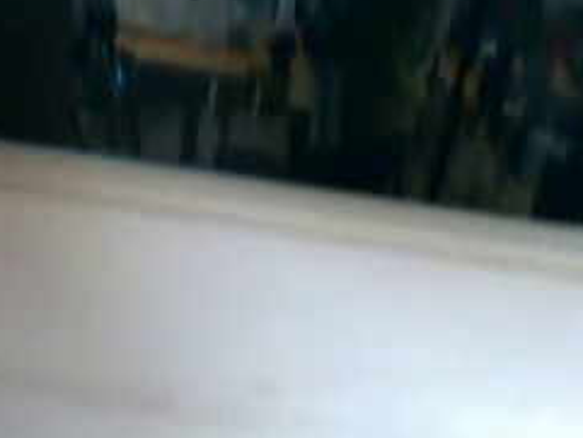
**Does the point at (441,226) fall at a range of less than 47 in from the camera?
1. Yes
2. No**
1. Yes

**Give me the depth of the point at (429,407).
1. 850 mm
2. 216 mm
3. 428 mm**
1. 850 mm

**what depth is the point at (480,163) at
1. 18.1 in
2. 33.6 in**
2. 33.6 in

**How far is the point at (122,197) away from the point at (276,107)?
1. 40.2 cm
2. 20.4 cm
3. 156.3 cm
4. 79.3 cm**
2. 20.4 cm

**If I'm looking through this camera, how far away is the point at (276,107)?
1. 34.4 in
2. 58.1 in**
1. 34.4 in

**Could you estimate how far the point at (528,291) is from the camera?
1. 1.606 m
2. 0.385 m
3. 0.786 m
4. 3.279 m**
3. 0.786 m

